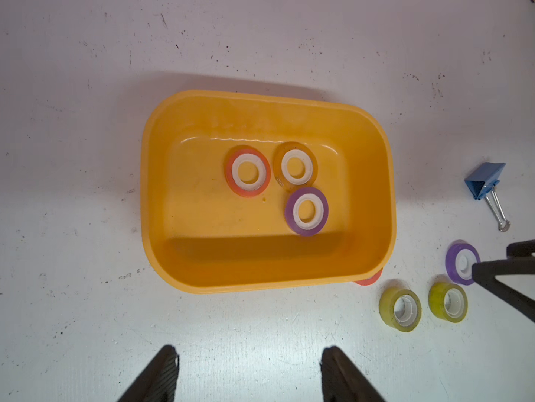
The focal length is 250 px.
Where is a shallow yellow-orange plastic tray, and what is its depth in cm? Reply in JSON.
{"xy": [221, 242], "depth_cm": 27.8}
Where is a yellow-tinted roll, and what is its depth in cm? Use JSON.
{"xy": [399, 305], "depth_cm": 31.6}
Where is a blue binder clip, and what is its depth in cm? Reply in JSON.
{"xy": [481, 182], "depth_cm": 35.6}
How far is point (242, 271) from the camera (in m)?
0.254
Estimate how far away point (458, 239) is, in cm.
35.5
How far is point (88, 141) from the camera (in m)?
0.254
